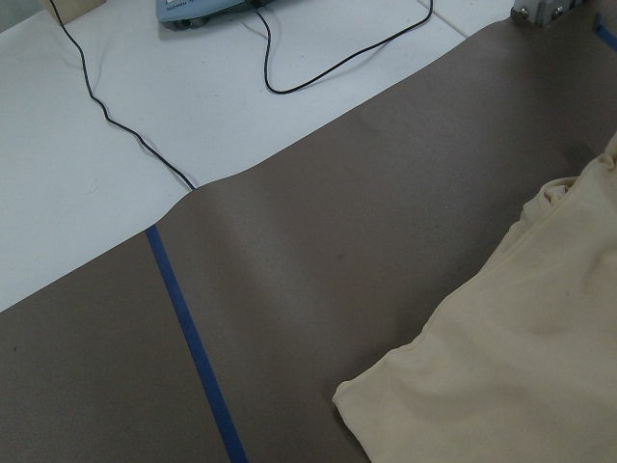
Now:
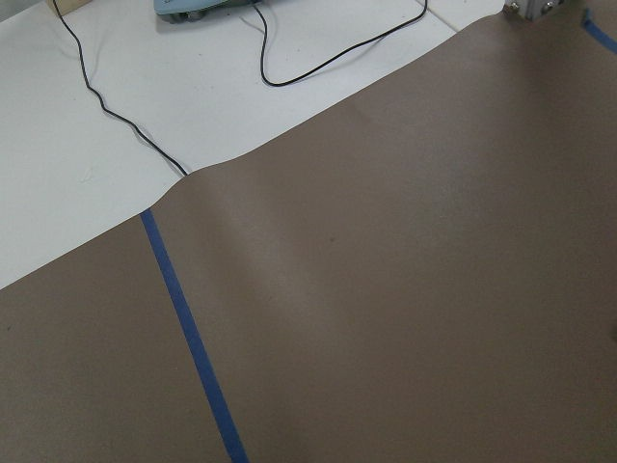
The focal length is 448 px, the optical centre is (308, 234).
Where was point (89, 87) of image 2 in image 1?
[92, 97]
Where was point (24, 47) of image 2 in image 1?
[27, 57]
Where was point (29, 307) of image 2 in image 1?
[35, 327]
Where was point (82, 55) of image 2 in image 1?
[85, 64]
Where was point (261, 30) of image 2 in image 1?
[264, 36]
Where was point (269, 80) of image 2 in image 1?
[273, 88]
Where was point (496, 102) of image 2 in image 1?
[507, 112]
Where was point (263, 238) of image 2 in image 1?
[270, 255]
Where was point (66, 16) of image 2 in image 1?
[67, 25]
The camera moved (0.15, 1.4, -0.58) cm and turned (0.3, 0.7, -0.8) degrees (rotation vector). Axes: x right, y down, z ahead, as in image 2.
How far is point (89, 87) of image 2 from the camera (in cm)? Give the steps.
Same point in image 1: (92, 97)
Lens distortion: small
Corrected for the turn = (92, 97) rotated by (-0.3, -0.7, 0.8) degrees = (88, 96)
Shift in y = 96 - 87 = 9 px, too small to triangulate
Estimated depth ~ 66.1 cm
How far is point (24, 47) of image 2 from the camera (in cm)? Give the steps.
Same point in image 1: (27, 57)
Lens distortion: small
Corrected for the turn = (27, 57) rotated by (-0.3, -0.7, 0.8) degrees = (22, 54)
Shift in y = 54 - 47 = 7 px, too small to triangulate
Estimated depth ~ 75.1 cm
